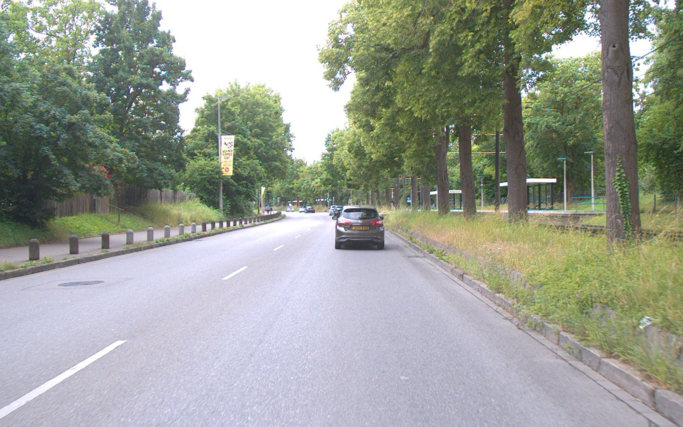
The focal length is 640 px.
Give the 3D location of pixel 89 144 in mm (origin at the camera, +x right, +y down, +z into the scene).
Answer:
(-10233, -2690, 26405)

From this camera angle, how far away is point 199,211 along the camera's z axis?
1968 inches

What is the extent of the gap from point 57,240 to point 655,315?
24.5 metres

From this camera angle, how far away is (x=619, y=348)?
5.92 metres

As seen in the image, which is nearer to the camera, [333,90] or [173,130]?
[333,90]

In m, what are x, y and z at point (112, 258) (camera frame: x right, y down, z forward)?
(-7.04, 1.31, 20.05)

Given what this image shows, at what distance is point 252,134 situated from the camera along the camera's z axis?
3106 inches

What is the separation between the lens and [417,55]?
1898cm

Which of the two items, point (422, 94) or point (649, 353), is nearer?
point (649, 353)

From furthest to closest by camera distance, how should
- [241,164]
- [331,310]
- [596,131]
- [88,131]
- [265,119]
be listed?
[265,119] > [241,164] > [596,131] > [88,131] > [331,310]

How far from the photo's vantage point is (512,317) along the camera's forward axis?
28.5ft

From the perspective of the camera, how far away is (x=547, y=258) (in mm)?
9775

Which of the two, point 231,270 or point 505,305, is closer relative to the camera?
point 505,305

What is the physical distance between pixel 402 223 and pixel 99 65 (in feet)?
65.8

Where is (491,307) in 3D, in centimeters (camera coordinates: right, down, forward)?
(229, 137, 975)

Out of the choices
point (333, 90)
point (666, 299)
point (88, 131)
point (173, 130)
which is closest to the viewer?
point (666, 299)

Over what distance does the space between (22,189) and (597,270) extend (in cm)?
2355

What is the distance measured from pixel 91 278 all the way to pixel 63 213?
18049mm

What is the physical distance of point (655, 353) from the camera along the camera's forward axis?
5253mm

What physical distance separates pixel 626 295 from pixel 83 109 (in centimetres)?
2335

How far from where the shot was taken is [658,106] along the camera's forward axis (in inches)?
1534

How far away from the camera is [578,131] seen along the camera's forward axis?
56980 millimetres

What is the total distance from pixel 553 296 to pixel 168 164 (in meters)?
37.9
